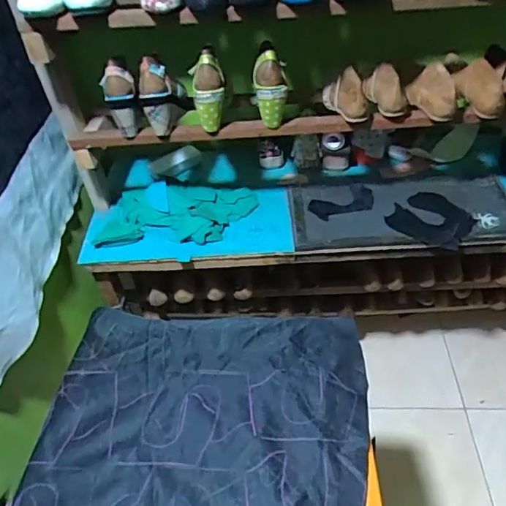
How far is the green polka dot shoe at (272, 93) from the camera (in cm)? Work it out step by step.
Edge pixels: (267, 48), (275, 129)
Real size across the view: about 17.4 cm
Size in the image = sqrt((275 - 267)^2 + (129 - 48)^2) = 81 px
Focal length: about 480 px
Depth = focal length * real size / size in the image = 480 * 17.4 / 81 = 103.1 cm
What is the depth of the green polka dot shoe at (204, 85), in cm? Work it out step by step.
Edge pixels: (202, 49), (218, 130)
Real size across the view: about 17.9 cm
Size in the image = sqrt((218 - 202)^2 + (130 - 49)^2) = 83 px
Depth = focal length * real size / size in the image = 480 * 17.9 / 83 = 103.5 cm
